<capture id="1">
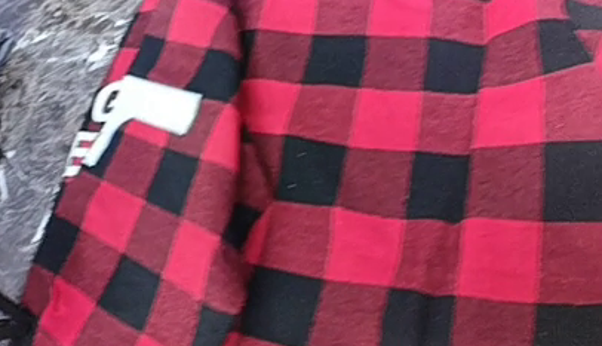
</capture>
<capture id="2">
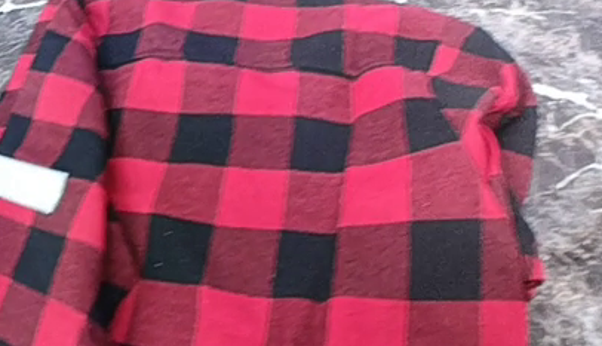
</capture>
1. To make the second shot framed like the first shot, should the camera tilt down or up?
down
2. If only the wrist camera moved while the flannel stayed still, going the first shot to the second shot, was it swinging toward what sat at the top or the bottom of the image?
the top
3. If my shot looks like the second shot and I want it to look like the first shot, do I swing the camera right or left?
left
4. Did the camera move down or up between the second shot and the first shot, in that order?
down
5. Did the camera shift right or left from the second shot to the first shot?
left
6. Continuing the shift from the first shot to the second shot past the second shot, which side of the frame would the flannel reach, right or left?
left
